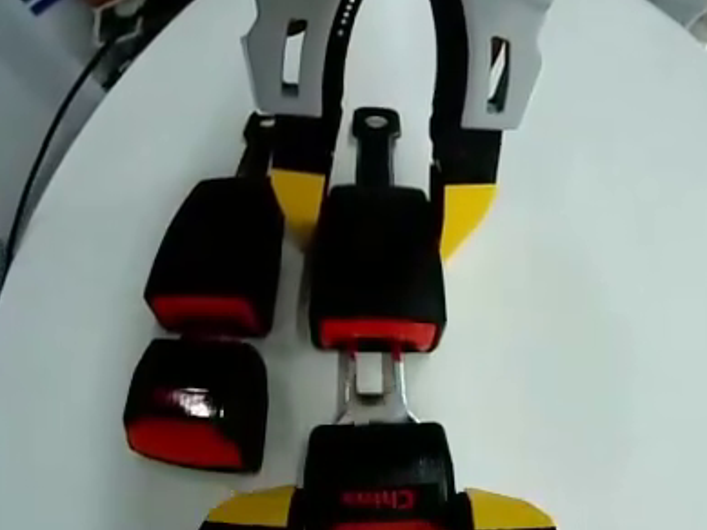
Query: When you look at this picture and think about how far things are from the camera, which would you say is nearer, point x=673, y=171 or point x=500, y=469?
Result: That would be point x=500, y=469.
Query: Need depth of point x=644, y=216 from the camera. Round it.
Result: That's 8 inches.
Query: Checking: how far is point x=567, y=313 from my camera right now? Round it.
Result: About 7 inches.
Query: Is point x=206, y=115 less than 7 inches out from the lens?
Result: no
